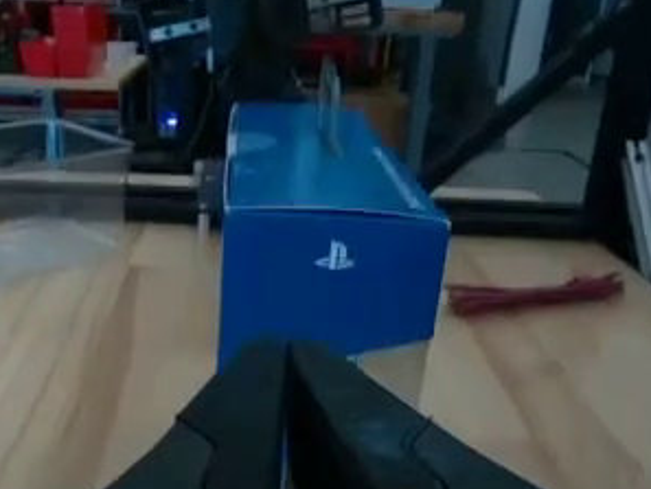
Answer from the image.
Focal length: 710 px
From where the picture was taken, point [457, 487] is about 6.4 cm away.
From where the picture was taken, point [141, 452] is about 38.1 cm away.
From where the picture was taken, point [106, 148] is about 64.0 cm away.
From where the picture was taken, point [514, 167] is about 359.9 cm away.
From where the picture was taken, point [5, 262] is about 55.9 cm away.
